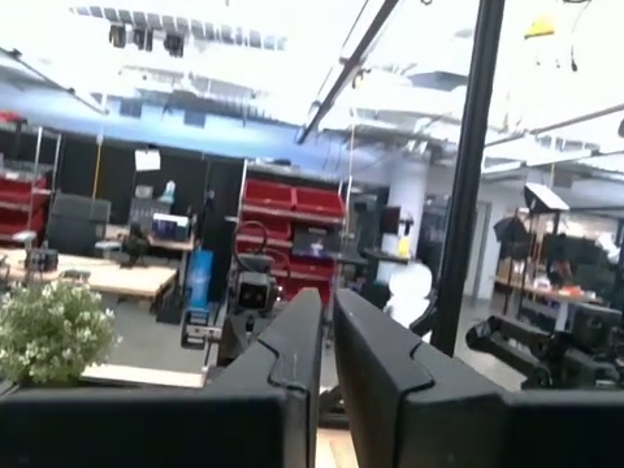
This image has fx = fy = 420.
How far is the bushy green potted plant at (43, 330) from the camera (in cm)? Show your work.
True size ≈ 16.1 cm
Endpoints: (3, 298), (87, 366)
Apparent size = √((87 − 3)² + (366 − 298)²) = 108 px
Distance from the camera = focal length × true size / apparent size = 420 × 16.1 / 108 = 62.6 cm
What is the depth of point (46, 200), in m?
4.594
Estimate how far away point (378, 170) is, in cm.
495.0
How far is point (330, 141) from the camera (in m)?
5.068
